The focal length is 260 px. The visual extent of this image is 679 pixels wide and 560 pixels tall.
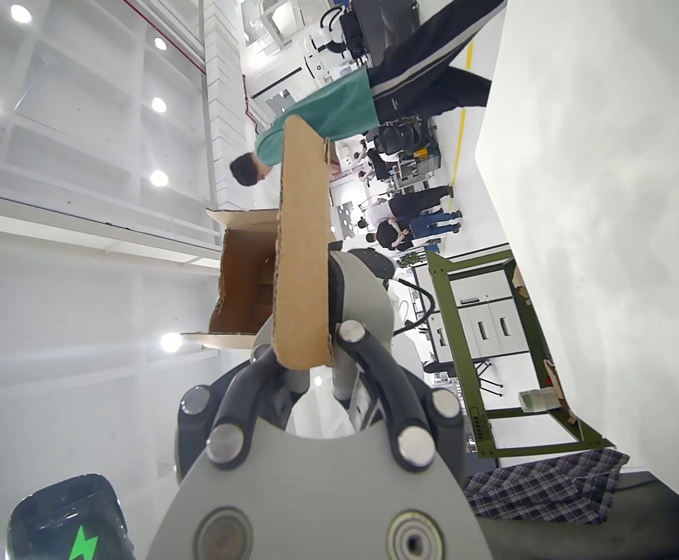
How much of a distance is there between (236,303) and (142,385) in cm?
404.9

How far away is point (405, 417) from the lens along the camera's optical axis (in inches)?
2.47

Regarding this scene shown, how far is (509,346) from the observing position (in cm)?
167.7

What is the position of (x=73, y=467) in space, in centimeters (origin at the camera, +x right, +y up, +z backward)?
(-273.6, -209.7, -238.8)

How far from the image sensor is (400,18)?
2241 millimetres

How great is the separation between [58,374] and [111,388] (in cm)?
56.9

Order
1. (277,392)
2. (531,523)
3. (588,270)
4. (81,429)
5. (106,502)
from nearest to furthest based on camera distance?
(277,392)
(588,270)
(106,502)
(531,523)
(81,429)

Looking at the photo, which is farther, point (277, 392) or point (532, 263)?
point (532, 263)

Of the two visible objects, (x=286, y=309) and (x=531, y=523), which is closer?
(x=286, y=309)

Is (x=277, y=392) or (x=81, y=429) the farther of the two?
(x=81, y=429)

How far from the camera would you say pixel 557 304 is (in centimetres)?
40.5

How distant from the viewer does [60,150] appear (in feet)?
9.602

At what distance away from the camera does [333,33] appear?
2.578 metres

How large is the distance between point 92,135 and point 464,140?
15.431ft

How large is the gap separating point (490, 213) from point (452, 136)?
3.337ft

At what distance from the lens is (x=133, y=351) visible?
314.3cm

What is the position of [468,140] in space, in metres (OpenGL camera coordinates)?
(1.216, 1.156, -2.160)

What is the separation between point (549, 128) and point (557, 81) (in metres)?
0.057

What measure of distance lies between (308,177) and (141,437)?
4.291m

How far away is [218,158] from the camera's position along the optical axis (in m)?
4.535

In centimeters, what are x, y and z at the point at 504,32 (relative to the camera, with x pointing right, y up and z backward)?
(23.5, 32.1, -30.5)

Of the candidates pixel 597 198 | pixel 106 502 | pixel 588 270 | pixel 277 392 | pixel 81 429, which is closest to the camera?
pixel 277 392

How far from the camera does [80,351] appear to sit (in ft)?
8.879
